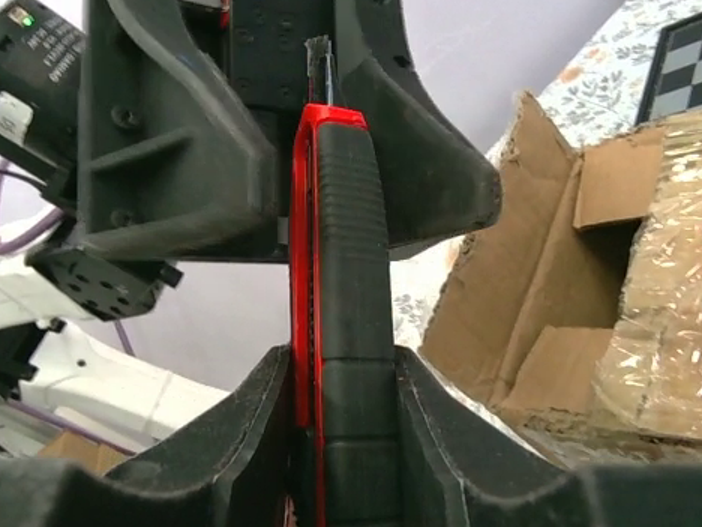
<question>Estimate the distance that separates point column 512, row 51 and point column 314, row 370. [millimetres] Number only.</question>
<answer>819</answer>
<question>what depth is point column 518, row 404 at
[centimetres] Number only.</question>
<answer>25.6</answer>
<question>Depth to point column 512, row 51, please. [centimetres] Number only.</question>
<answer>83.8</answer>
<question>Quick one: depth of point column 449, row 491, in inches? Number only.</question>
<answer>2.4</answer>
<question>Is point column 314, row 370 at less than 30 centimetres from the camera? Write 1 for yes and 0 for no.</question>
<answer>1</answer>
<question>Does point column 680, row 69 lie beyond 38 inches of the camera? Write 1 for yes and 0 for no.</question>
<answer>0</answer>
